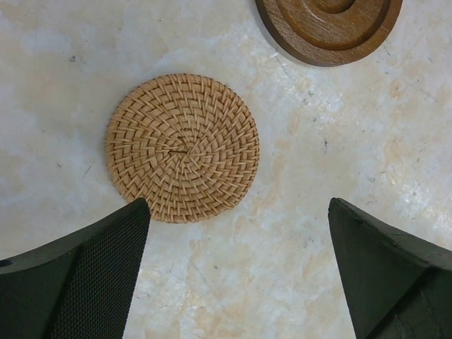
Q: is the larger-looking coaster at (181, 140) over 180 millimeters wide
Answer yes or no.
A: no
Q: Compute the depth of the brown coaster at (329, 27) in camera coordinates. (Unit: millimetres) A rough figure will do.
A: 211 millimeters
